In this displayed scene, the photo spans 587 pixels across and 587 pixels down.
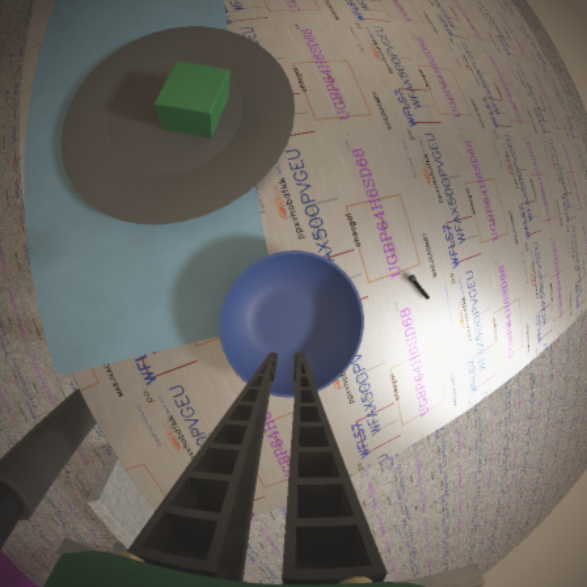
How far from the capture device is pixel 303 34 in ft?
0.950

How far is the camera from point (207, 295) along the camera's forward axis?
28.5 centimetres

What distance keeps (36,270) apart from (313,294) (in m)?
0.307

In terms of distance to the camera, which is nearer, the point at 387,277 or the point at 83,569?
the point at 83,569

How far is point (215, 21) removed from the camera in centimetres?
26.2

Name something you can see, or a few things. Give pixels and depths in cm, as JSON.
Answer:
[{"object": "cube", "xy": [193, 98], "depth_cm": 21.5}, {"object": "plate", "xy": [172, 163], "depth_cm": 26.5}, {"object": "bowl", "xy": [292, 319], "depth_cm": 30.2}, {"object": "bolt", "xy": [418, 286], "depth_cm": 33.3}]

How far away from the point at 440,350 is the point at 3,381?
175.3 centimetres

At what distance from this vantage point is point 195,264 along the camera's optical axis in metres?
0.281

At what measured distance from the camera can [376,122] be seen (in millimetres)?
318

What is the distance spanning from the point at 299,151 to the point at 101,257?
0.233 m

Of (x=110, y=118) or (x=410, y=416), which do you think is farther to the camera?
(x=410, y=416)

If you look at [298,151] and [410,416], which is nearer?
[298,151]

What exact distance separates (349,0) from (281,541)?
212.6 centimetres

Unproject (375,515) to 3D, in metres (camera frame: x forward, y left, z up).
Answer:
(1.425, -0.496, -1.356)

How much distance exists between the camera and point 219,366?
0.962ft

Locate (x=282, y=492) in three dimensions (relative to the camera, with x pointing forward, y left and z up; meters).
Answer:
(0.317, 0.016, -0.248)

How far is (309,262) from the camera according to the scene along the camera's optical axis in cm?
28.1

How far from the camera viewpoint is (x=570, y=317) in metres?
0.447
